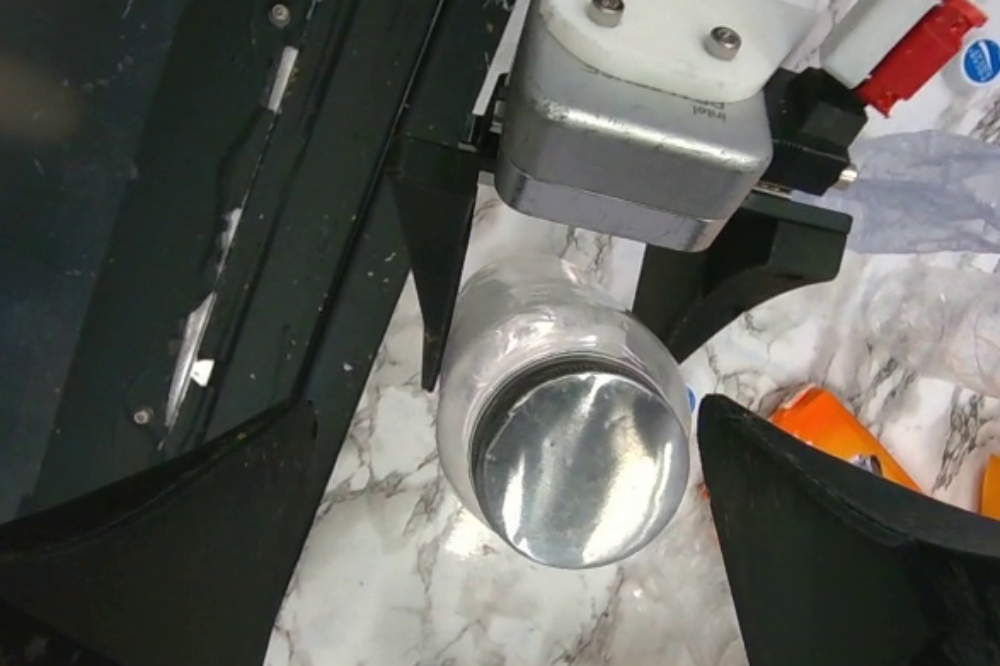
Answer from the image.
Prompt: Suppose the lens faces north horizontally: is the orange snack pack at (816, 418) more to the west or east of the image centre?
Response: East

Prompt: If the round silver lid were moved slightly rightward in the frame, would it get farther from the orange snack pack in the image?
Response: No

